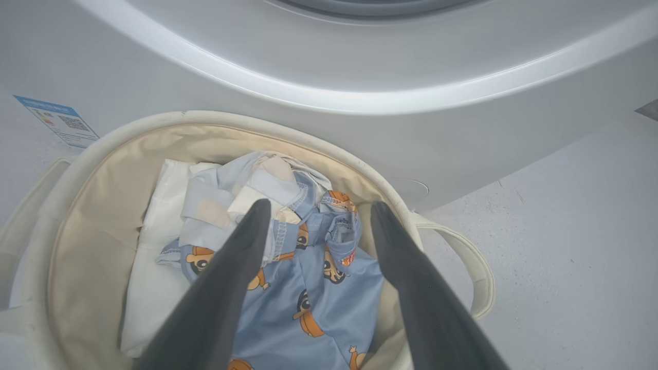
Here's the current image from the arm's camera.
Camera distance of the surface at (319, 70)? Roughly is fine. Maybe 22 cm.
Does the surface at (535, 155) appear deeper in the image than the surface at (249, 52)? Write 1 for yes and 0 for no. 1
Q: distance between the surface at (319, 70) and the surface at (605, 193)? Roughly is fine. The distance is about 99 cm.
